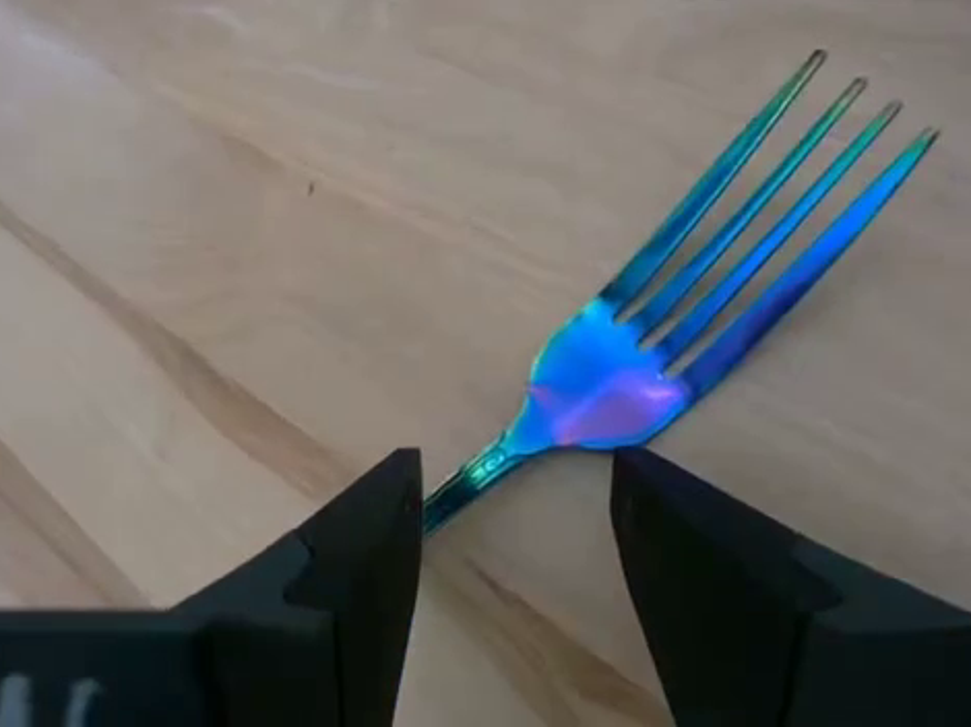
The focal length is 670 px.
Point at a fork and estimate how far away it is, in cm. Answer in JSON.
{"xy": [602, 403], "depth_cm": 11.0}
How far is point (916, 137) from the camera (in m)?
0.10
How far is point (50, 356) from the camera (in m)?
0.16
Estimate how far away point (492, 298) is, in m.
0.12
